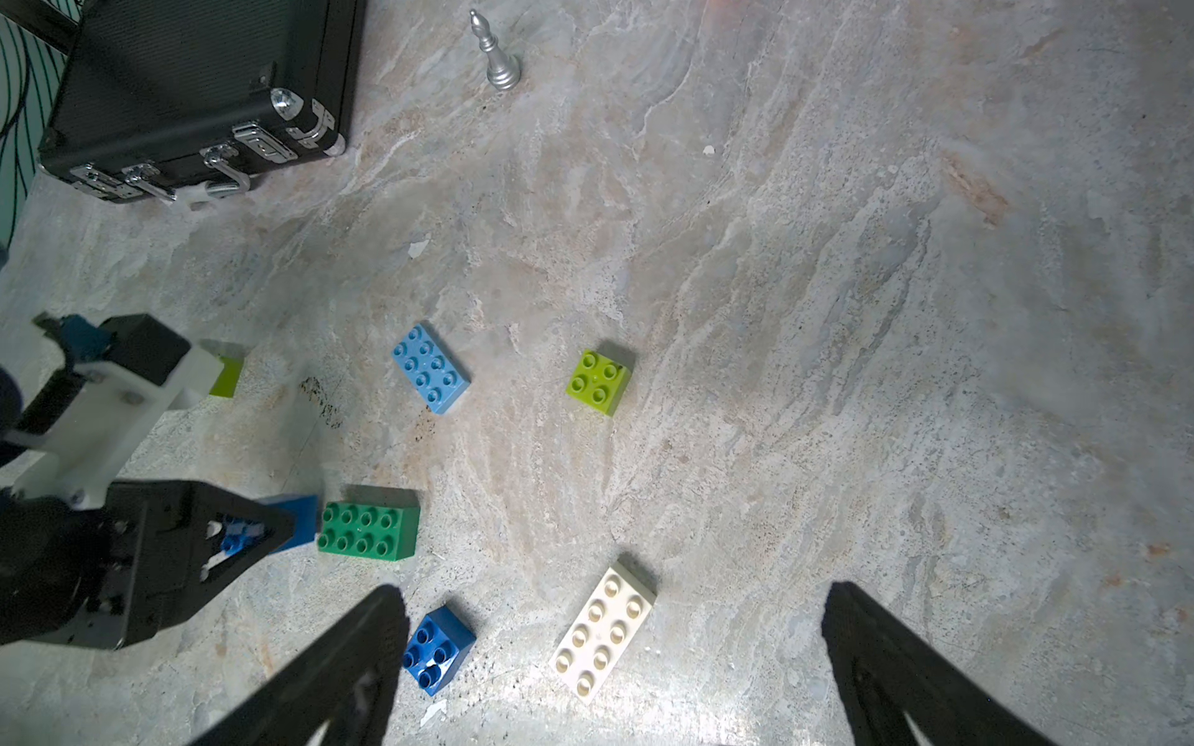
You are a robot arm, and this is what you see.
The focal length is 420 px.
Width across the white brick, please.
Options: 15 mm | 34 mm | 7 mm | 3 mm

34 mm

Guess how far the white brick is from the lens.
Options: 258 mm | 865 mm | 1582 mm | 473 mm

258 mm

